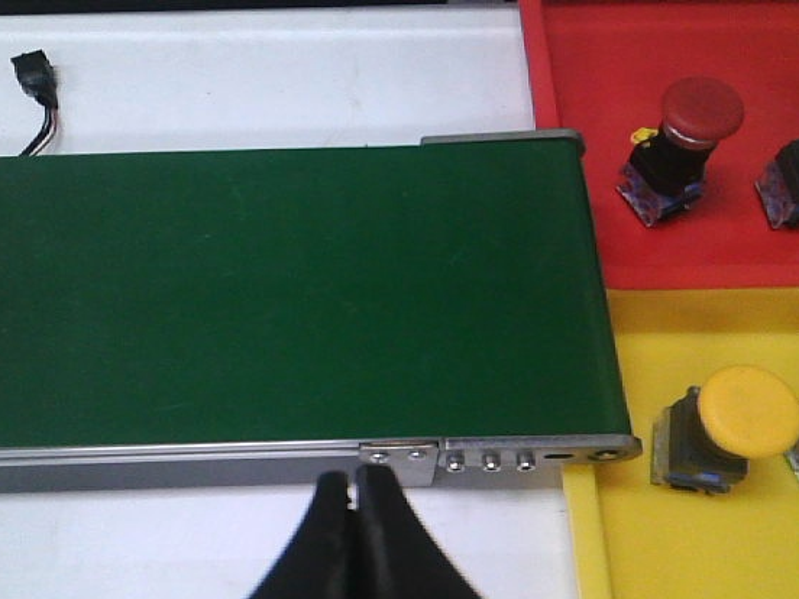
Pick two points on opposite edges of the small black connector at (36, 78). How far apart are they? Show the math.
Real span: about 3.8 cm
Opposite edges: (29, 52), (44, 106)
Apparent span = sqrt((44 - 29)^2 + (106 - 52)^2) = 56 px
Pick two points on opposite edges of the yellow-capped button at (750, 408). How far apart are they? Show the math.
Real span: about 3.7 cm
Opposite edges: (750, 366), (750, 457)
Apparent span = 457 - 366 = 91 px
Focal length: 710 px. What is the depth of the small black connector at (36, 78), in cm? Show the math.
Depth = focal length * real span / apparent span = 710 * 3.8 / 56 = 48.2 cm
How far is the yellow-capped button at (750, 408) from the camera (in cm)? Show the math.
Depth = focal length * real span / apparent span = 710 * 3.7 / 91 = 28.9 cm
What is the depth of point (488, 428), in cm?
28.9
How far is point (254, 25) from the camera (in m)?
0.486
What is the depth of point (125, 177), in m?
0.347
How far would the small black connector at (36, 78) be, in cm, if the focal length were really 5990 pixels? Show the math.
Depth = focal length * real span / apparent span = 5990 * 3.8 / 56 = 406.5 cm
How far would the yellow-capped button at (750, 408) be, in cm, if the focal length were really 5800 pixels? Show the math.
Depth = focal length * real span / apparent span = 5800 * 3.7 / 91 = 235.8 cm
